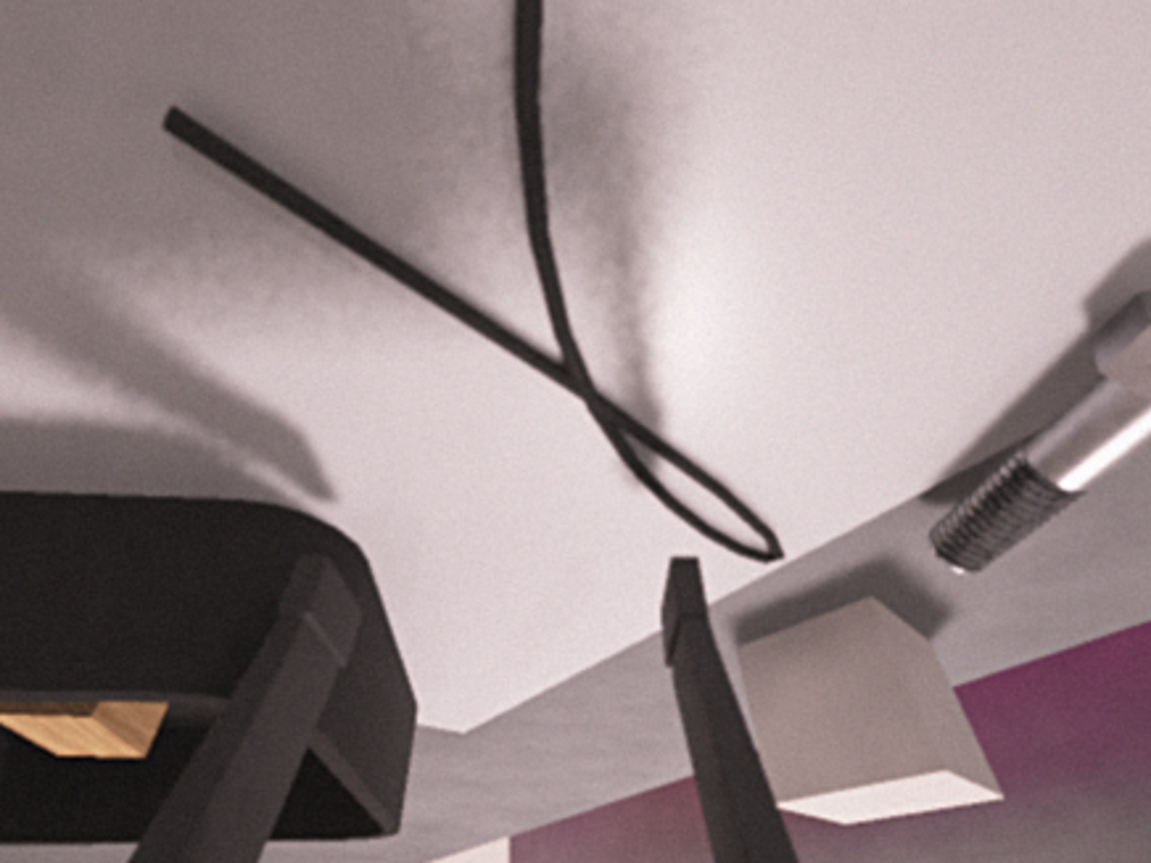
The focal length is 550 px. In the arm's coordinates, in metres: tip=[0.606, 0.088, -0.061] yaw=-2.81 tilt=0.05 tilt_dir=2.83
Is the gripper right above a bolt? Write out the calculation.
Bolt: at (1110, 420)
Spot straight below the gripper: (509, 499)
Error right in the picture ≈ 0.125 m
Error up in the picture ≈ 0.038 m
Picture right, in the arm's axes = (cos(yaw), sin(yaw)) = (cos(-2.81), sin(-2.81)) = (-0.946, -0.326)
Picture up, in the arm's axes = (-sin(yaw), cos(yaw)) = (0.326, -0.946)
Move = error right × picture right + error up × picture up = 0.125 × (-0.946, -0.326) + 0.038 × (0.326, -0.946) = (-0.106, -0.077) m
Target = tip + move = (0.606, 0.088) + (-0.106, -0.077) = (0.500, 0.011) m
Distance to move = √((-0.106)² + (-0.077)²) = 0.131 m
Lined up (within 0.02 m)? 0.131 ≥ 0.02, so no
